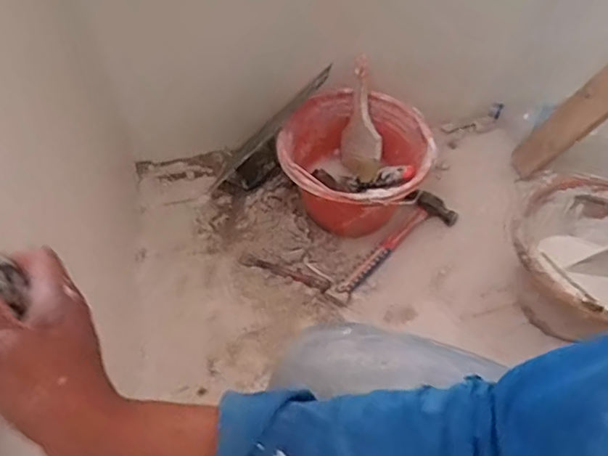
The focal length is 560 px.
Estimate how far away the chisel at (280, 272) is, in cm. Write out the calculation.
Opposite edges: (241, 256), (329, 287)
Actual span ≈ 15.3 cm
Apparent span = √((329 - 241)² + (287 - 256)²) = 93 px
Distance = focal length × actual span / apparent span = 560 × 15.3 / 93 = 92.1 cm
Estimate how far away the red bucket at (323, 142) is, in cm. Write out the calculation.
Opposite edges: (309, 216), (416, 109)
Actual span ≈ 25.6 cm
Apparent span = √((416 - 309)² + (216 - 109)²) = 151 px
Distance = focal length × actual span / apparent span = 560 × 25.6 / 151 = 94.9 cm
